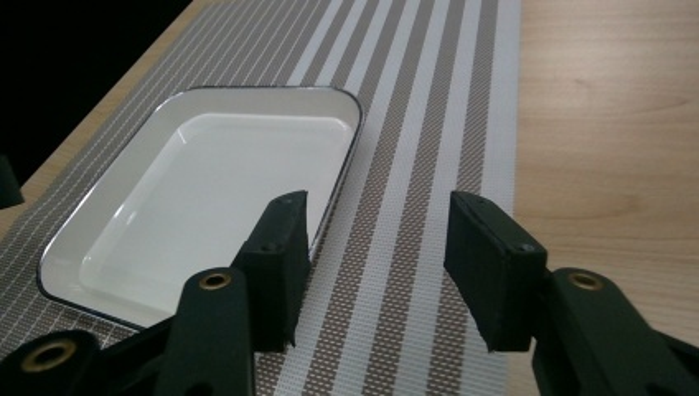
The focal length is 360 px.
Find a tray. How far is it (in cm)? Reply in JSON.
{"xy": [215, 180], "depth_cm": 21.6}
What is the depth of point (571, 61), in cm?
20.1
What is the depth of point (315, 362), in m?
0.14
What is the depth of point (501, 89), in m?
0.20
